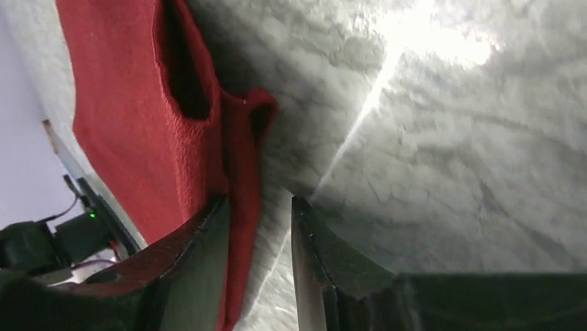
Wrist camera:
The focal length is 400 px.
With respect to the fingers, the red cloth at column 134, row 13 is located on the left.
